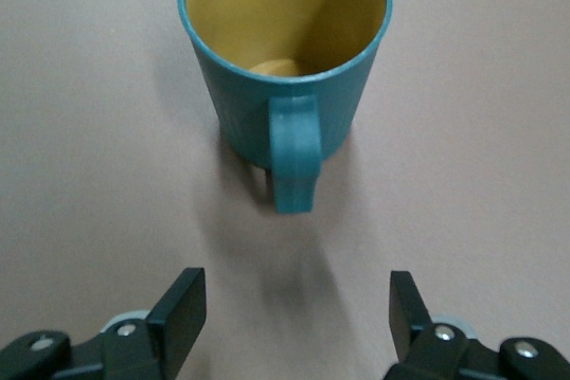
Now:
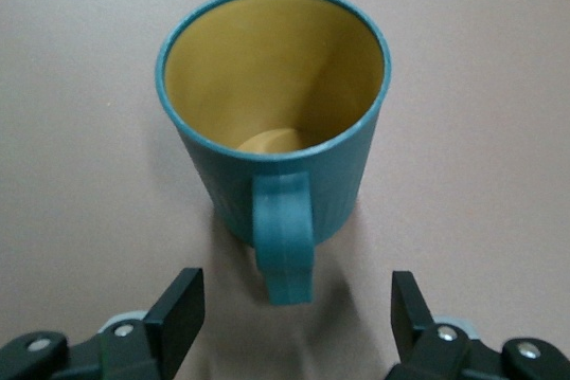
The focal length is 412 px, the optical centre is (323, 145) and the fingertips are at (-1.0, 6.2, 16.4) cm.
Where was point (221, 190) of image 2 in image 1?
[234, 109]
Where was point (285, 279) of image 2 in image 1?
[293, 190]
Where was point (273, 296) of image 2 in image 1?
[281, 205]
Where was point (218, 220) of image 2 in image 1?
[225, 140]
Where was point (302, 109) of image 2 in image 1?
[302, 41]
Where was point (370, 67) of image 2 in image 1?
[372, 2]
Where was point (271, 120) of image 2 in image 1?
[273, 49]
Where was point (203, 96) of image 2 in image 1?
[217, 22]
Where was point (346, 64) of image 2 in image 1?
out of view
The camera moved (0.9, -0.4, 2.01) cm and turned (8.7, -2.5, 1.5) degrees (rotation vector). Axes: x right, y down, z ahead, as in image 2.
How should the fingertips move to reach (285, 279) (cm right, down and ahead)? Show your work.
Same point in image 1: (293, 190)
Lens distortion: small
With the camera's turn undone = (293, 190) rotated by (-8.7, 2.5, -1.5) degrees = (313, 255)
Shift in x = 313 - 285 = 28 px
Pixels from centre = 313 - 323 = -10 px
Depth = (focal length * move right - pixels from centre * move ahead) / shift = (412 * 0.9 - (-10) * 2.01) / 28 = (370.8 - (-20.1)) / 28 = 390.9 / 28 = 14.0 cm
Right of the camera = (x - centre x) * depth / focal length = (285 - 323) * 14.0 / 412 = -1.3 cm
Down from the camera = (y - centre y) * depth / focal length = (279 - 145) * 14.0 / 412 = 4.6 cm
Offset = (right, down, depth) - fingertips = (-1.3, 4.6, 14.0) - (-1.0, 6.2, 16.4) = (-0.3, -1.6, -2.4) cm
Between the fingers? no
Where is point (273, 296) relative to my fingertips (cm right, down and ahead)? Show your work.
Same point in image 1: (281, 205)
Lens distortion: small
With the camera's turn undone = (281, 205) rotated by (-8.7, 2.5, -1.5) degrees = (300, 271)
Shift in x = 300 - 273 = 27 px
Pixels from centre = 300 - 323 = -23 px
Depth = (focal length * move right - pixels from centre * move ahead) / shift = (412 * 0.9 - (-23) * 2.01) / 27 = (370.8 - (-46.23)) / 27 = 417.03 / 27 = 15.4 cm
Right of the camera = (x - centre x) * depth / focal length = (273 - 323) * 15.4 / 412 = -1.9 cm
Down from the camera = (y - centre y) * depth / focal length = (296 - 145) * 15.4 / 412 = 5.6 cm
Offset = (right, down, depth) - fingertips = (-1.9, 5.6, 15.4) - (-1.0, 6.2, 16.4) = (-0.9, -0.6, -1.0) cm
Between the fingers? yes
